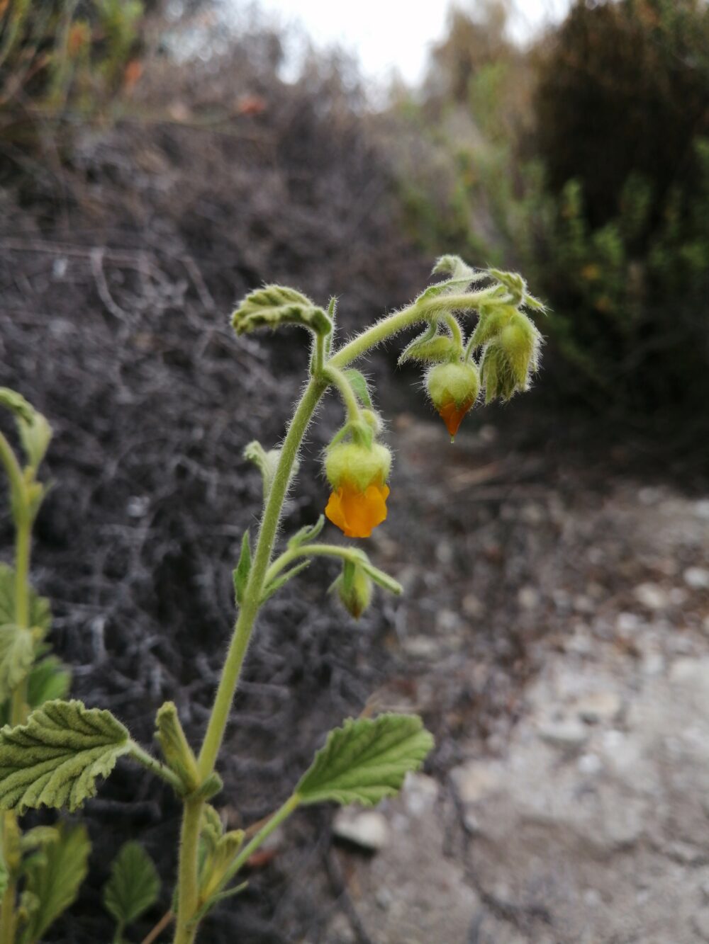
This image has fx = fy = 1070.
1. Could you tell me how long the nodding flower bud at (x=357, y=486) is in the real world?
Roughly 16 millimeters
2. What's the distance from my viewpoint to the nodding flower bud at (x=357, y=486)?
Roughly 182 millimeters
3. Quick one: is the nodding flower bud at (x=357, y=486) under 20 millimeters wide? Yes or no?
Yes
